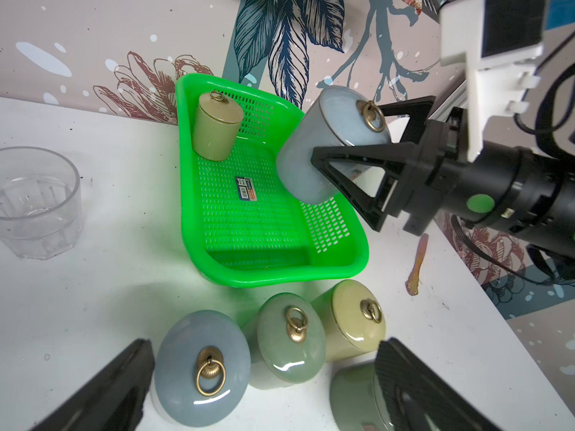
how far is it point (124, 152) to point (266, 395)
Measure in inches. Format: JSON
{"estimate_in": 15.3}
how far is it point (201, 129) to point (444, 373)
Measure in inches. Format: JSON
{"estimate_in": 22.1}
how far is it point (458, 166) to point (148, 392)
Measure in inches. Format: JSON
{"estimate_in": 12.7}
